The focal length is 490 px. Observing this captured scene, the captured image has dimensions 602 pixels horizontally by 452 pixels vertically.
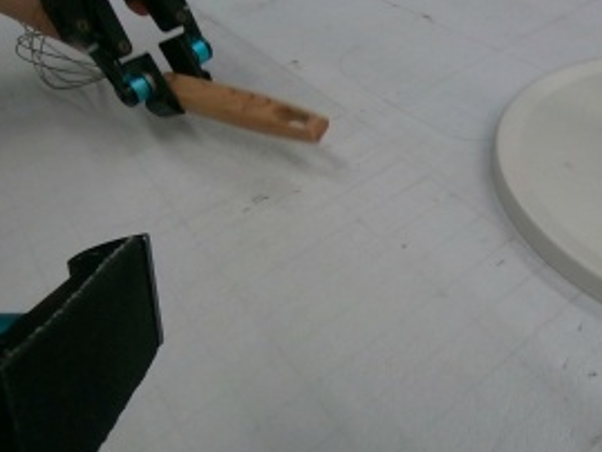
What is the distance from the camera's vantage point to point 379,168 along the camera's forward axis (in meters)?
0.269

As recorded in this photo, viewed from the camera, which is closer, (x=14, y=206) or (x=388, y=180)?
(x=388, y=180)

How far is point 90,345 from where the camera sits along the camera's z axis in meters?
0.071

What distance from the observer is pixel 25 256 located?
26.1 cm

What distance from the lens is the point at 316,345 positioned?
201 millimetres

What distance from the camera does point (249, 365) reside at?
0.199 m

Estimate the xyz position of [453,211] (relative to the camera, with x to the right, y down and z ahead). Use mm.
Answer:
(77, -7, 241)

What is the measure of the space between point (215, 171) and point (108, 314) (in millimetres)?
218

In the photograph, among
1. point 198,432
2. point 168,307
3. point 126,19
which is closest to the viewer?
point 198,432

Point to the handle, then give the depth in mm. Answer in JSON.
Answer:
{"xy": [251, 108], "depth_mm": 270}

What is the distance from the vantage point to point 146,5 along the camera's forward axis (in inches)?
11.73

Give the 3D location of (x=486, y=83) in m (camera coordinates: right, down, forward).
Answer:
(0.123, -0.094, 0.313)

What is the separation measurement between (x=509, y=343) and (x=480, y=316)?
16 mm

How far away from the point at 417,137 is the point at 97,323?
9.56 inches

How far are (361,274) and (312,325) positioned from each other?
34 millimetres

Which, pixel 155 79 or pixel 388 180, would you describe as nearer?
pixel 388 180

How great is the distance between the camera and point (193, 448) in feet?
0.589

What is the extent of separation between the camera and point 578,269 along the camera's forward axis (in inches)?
7.81
